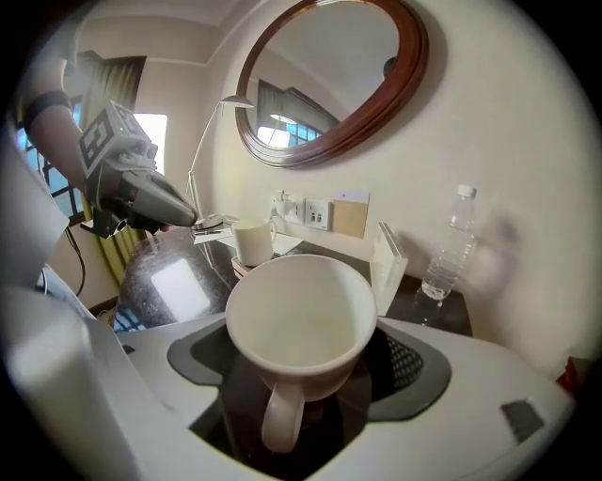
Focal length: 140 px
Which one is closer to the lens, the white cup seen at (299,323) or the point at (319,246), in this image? the white cup seen at (299,323)
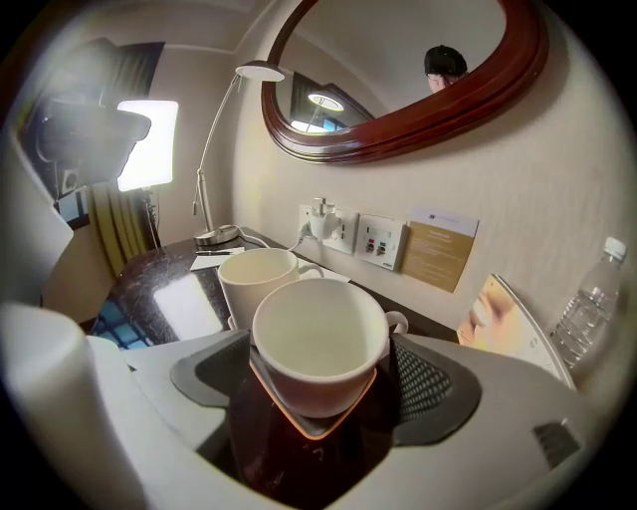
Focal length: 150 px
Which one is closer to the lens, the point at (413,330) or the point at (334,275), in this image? the point at (413,330)
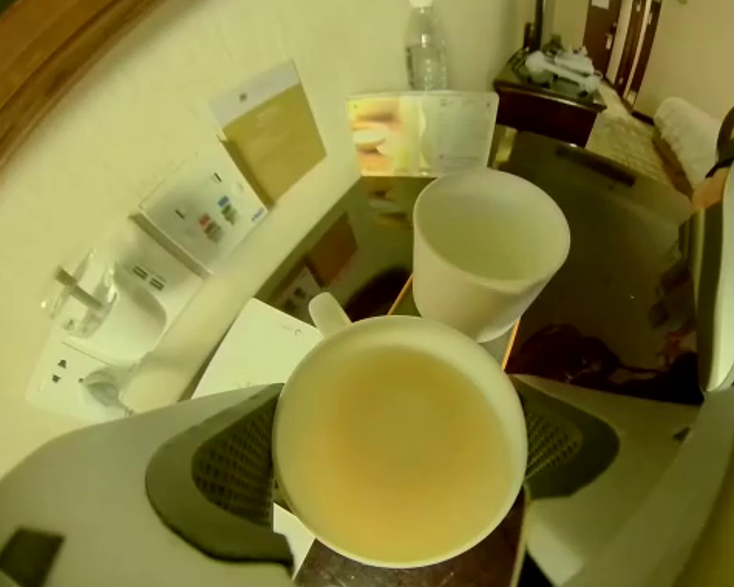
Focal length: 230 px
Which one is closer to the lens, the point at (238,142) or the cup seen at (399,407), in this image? the cup seen at (399,407)
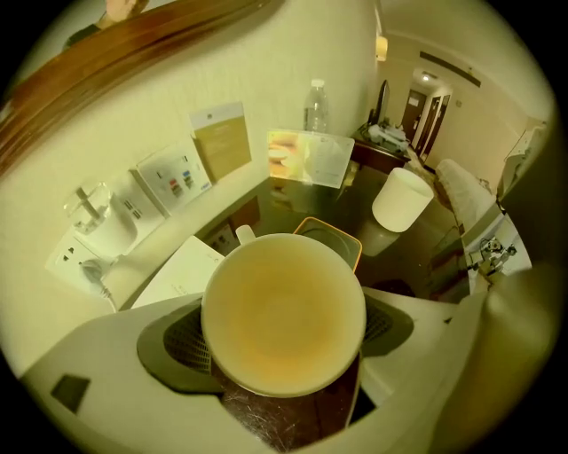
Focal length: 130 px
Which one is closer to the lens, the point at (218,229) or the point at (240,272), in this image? the point at (240,272)
